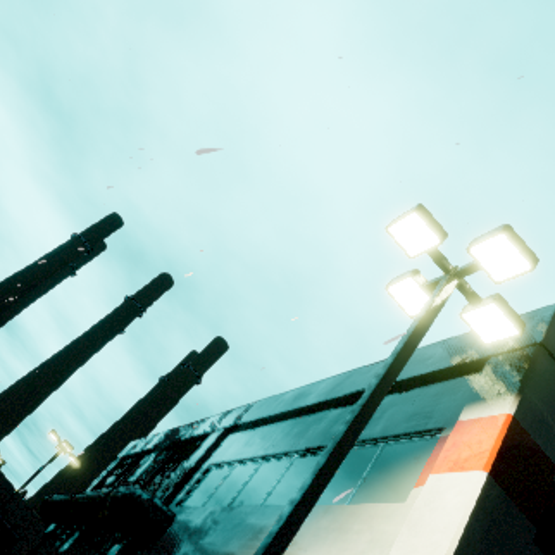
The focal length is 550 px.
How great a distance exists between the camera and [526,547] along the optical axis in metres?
7.24

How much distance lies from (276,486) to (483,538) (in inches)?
235

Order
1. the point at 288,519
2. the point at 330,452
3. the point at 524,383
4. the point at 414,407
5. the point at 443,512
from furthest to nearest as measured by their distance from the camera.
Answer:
the point at 414,407
the point at 524,383
the point at 443,512
the point at 330,452
the point at 288,519

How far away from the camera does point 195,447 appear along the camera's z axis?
1894 centimetres

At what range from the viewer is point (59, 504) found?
21.1 meters

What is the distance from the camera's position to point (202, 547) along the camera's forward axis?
1202 cm

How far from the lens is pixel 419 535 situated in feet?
23.6

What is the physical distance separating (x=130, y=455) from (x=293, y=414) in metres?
13.9

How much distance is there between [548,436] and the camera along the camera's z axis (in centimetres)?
817

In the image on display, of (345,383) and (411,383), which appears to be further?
(345,383)

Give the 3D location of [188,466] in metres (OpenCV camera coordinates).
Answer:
(-2.71, 5.59, 16.96)

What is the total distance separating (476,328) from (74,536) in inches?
711

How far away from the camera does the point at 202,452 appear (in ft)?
56.2

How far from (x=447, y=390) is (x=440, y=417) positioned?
0.74 m

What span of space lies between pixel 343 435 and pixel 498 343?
424cm

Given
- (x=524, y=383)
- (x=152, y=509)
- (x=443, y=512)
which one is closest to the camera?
(x=443, y=512)

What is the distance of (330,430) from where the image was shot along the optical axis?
40.5ft

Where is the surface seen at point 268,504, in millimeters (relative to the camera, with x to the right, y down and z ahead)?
(-241, 4604, 11829)

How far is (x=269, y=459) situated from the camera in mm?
13705

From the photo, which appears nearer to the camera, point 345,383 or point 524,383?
point 524,383

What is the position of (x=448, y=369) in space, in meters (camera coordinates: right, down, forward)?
(3.01, 1.60, 10.27)

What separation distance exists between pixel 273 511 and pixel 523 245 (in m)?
6.83

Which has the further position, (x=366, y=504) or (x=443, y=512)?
(x=366, y=504)
